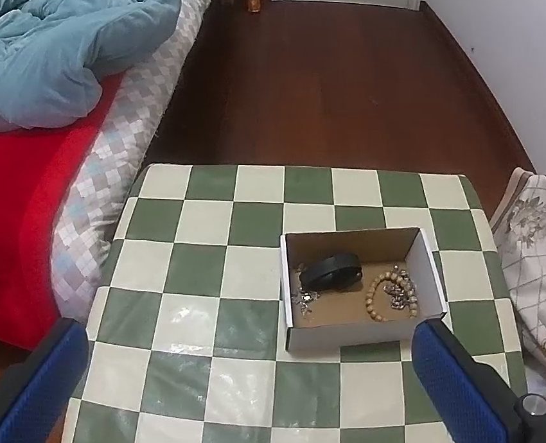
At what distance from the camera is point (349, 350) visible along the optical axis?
45.5cm

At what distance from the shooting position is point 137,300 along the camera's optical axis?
0.49 meters

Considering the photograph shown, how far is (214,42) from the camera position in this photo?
5.977 ft

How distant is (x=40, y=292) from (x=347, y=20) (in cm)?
210.9

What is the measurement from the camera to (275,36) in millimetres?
1872

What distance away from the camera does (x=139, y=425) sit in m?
0.39

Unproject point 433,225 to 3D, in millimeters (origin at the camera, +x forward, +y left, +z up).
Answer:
(569, -246, -8)

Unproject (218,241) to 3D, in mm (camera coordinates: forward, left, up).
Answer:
(550, 76, -28)

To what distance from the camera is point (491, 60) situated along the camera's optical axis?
4.644ft

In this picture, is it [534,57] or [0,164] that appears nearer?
[0,164]

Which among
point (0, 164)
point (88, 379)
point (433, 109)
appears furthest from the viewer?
point (433, 109)

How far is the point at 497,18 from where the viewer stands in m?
1.30

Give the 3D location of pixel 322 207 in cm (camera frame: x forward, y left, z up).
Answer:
(58.8, -7.4, 2.0)

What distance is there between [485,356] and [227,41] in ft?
6.02

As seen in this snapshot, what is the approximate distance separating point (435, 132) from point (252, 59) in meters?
0.88

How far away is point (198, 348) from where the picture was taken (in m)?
0.45

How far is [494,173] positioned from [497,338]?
1036 mm

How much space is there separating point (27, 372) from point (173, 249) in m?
0.47

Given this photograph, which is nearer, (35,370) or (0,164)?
(35,370)

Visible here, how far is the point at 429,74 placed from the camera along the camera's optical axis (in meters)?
1.68

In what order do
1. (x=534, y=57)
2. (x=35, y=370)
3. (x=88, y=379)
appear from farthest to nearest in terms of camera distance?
(x=534, y=57) → (x=88, y=379) → (x=35, y=370)

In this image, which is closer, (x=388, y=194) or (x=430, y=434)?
(x=430, y=434)

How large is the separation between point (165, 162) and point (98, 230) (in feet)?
2.48
